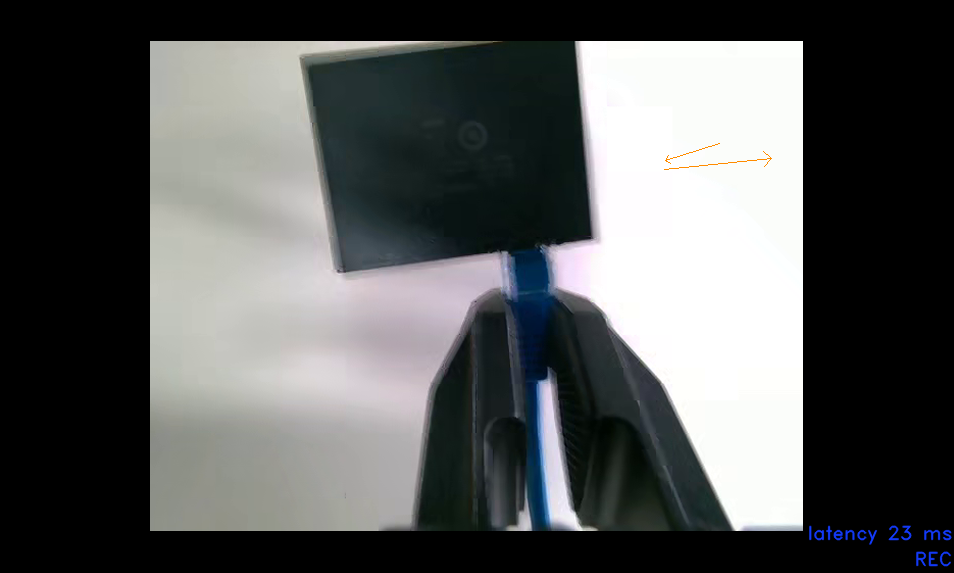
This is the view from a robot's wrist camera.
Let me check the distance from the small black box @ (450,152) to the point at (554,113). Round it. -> 2 cm.
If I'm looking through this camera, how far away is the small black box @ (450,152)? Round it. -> 8 cm.
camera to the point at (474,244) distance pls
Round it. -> 8 cm.
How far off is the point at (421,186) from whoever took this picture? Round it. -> 8 cm.
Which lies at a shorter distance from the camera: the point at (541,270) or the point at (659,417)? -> The point at (659,417).
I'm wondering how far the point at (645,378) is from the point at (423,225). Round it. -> 5 cm.
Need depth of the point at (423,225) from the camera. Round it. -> 8 cm.
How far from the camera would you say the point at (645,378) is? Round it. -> 7 cm.
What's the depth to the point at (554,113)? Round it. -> 8 cm.
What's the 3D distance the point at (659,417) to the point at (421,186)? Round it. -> 6 cm.
